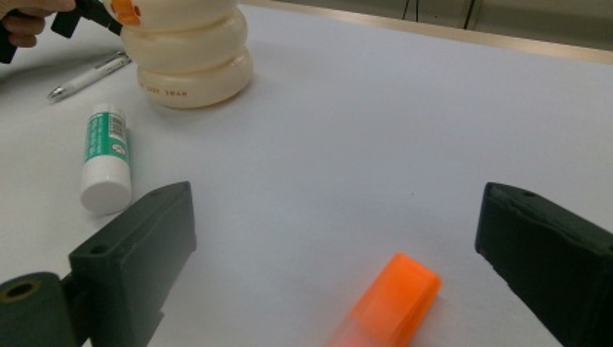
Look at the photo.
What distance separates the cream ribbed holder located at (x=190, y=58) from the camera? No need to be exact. Maybe 24 centimetres.
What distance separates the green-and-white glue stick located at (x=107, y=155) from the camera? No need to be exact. Maybe 19 centimetres.
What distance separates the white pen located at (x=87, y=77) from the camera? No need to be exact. Maybe 31 centimetres.
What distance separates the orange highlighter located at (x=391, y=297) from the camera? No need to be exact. Maybe 13 centimetres.
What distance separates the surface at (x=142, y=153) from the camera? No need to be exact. Maybe 23 centimetres.
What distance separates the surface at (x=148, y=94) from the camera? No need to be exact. Maybe 27 centimetres.
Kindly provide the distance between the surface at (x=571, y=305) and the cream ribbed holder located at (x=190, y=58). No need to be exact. Approximately 25 centimetres.
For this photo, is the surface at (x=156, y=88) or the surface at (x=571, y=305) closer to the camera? Closer: the surface at (x=571, y=305)
